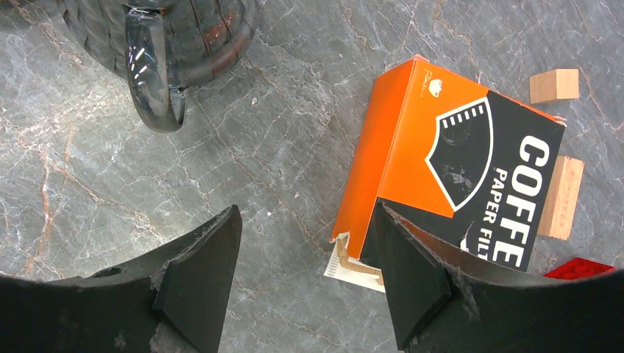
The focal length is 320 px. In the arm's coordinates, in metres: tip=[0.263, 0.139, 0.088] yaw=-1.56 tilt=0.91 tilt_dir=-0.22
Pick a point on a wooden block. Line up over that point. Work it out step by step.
Wooden block: at (560, 206)
Going straight down, the gripper lands at: (276, 199)
Error right in the image ≈ 0.256 m
Error up in the image ≈ -0.010 m
Image right, in the arm's axes = (cos(yaw), sin(yaw)) = (cos(-1.56), sin(-1.56)) = (0.011, -1.000)
Image up, in the arm's axes = (-sin(yaw), cos(yaw)) = (1.000, 0.011)
Move = error right × image right + error up × image up = 0.256 × (0.011, -1.000) + (-0.010) × (1.000, 0.011) = (-0.007, -0.256) m
New position = tip + move = (0.263, 0.139) + (-0.007, -0.256) = (0.256, -0.117) m
Length of the move = √((-0.007)² + (-0.256)²) = 0.256 m
Lined up to begin with (within 0.02 m)? 0.256 ≥ 0.02, so no
